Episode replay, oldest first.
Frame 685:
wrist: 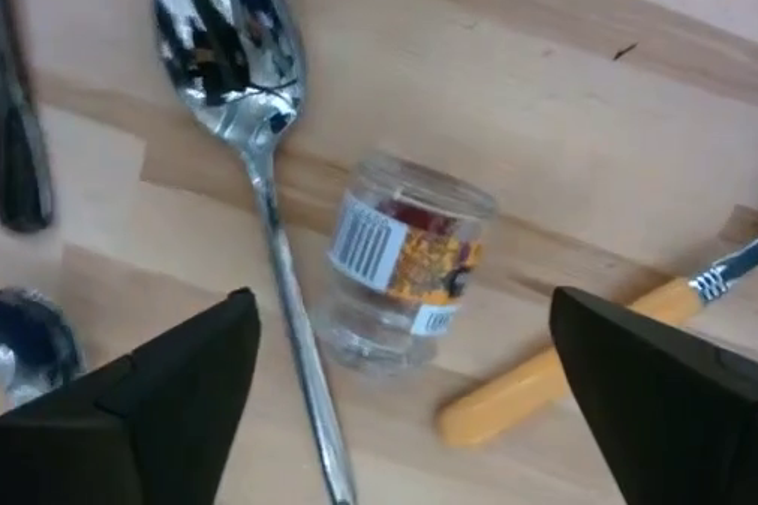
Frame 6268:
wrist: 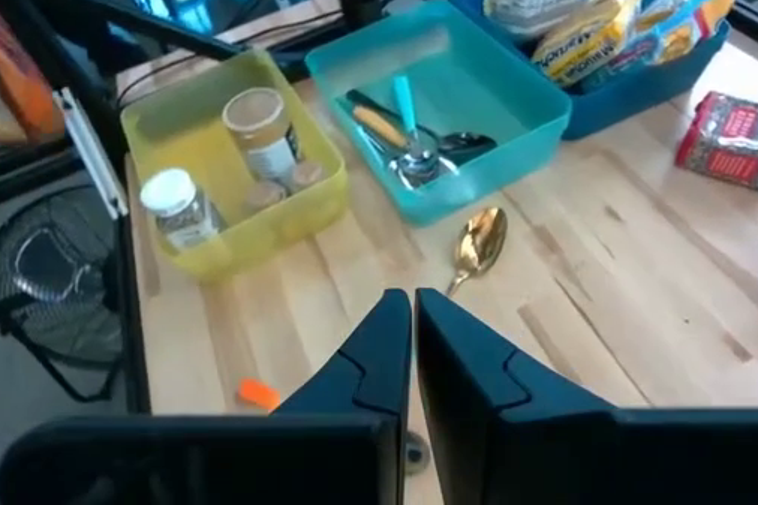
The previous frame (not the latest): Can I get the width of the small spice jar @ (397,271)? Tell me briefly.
Best guess: 0.037 m.
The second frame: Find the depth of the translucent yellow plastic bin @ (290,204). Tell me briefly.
It's roughly 0.442 m from the lens.
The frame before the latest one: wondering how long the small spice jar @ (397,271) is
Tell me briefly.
Around 0.064 m long.
